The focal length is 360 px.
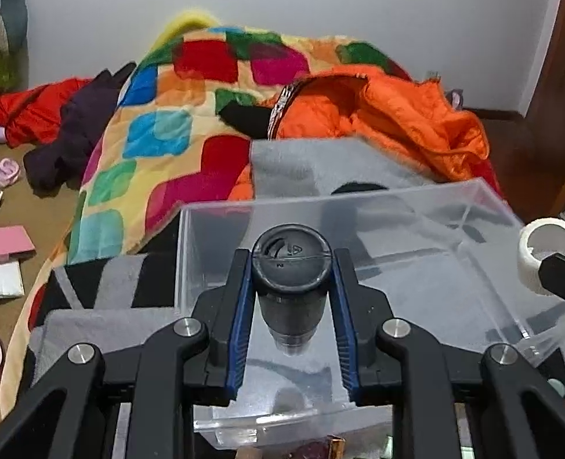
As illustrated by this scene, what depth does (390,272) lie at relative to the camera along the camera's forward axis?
1.012 feet

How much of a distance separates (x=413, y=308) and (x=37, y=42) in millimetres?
1942

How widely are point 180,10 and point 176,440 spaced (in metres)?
1.735

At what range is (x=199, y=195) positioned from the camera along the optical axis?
49.2 cm

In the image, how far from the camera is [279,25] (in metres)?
1.505

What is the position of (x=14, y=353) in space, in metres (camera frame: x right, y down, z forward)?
(-0.370, 0.193, 0.372)

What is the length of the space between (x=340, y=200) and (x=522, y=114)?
8.409ft

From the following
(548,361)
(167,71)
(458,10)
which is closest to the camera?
(548,361)

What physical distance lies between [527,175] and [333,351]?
1.983 meters

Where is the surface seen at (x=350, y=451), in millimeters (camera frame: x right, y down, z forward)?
(41, 144, 193)

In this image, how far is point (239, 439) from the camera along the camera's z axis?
19.0cm

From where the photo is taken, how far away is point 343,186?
1.285ft

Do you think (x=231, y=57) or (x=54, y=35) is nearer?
(x=231, y=57)

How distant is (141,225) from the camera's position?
1.549ft

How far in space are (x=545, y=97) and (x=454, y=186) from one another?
231.6cm

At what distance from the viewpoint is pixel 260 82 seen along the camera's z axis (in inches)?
29.91

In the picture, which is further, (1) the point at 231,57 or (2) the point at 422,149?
(1) the point at 231,57

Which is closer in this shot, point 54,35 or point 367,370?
point 367,370

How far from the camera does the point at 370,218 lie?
291 mm

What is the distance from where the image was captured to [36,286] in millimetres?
498

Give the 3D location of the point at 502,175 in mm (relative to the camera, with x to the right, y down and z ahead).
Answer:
(1169, -244, 1619)

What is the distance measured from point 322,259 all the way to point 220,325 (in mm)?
44

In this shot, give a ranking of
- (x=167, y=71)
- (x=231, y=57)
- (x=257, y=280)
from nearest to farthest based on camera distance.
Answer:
(x=257, y=280), (x=167, y=71), (x=231, y=57)
